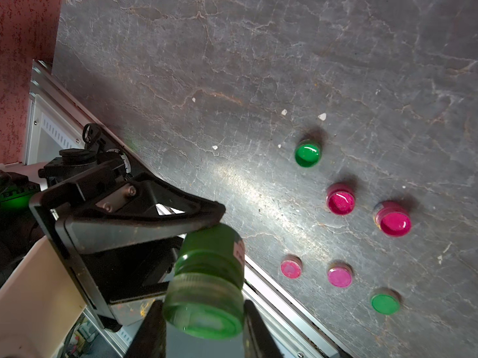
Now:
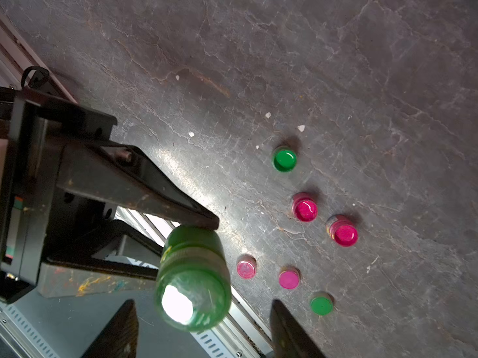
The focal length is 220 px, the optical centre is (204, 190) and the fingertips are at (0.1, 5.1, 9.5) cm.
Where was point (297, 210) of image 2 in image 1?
[331, 203]
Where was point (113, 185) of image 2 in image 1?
[109, 233]
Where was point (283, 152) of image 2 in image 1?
[303, 147]
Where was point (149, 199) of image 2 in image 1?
[140, 230]
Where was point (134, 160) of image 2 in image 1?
[139, 190]
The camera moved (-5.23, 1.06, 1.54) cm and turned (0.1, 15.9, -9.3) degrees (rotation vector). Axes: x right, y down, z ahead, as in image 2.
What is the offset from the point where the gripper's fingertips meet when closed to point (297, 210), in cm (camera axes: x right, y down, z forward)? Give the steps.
Same point in image 1: (331, 203)
Lens distortion: small
With the camera's turn undone = (331, 203) rotated by (-0.1, -15.9, 9.3) degrees = (256, 216)
Shift in x = 256 - 297 = -41 px
Pixels from centre = 256 - 204 = 52 px
Depth = (focal length × move right - pixels from centre × move ahead) / shift = (220 × (-5.23) - 52 × 1.54) / (-41) = (-1150.6 - 80.08) / (-41) = -1230.68 / (-41) = 30.0 cm
Right of the camera ≈ 12.6 cm
Down from the camera ≈ 2.5 cm
From the fingertips = (right, down, depth) - fingertips = (12.6, 2.5, 30.0) - (0.1, 5.1, 9.5) = (12.5, -2.6, 20.5) cm
Is that point where the fingertips would close? no
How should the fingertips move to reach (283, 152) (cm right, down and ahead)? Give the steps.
Same point in image 1: (303, 147)
Lens distortion: small
With the camera's turn undone = (303, 147) rotated by (-0.1, -15.9, 9.3) degrees = (241, 161)
Shift in x = 241 - 283 = -42 px
Pixels from centre = 241 - 204 = 37 px
Depth = (focal length × move right - pixels from centre × move ahead) / shift = (220 × (-5.23) - 37 × 1.54) / (-42) = (-1150.6 - 56.98) / (-42) = -1207.58 / (-42) = 28.8 cm
Right of the camera ≈ 10.3 cm
Down from the camera ≈ -4.6 cm
From the fingertips = (right, down, depth) - fingertips = (10.3, -4.6, 28.8) - (0.1, 5.1, 9.5) = (10.2, -9.7, 19.3) cm
Is that point where the fingertips would close? no
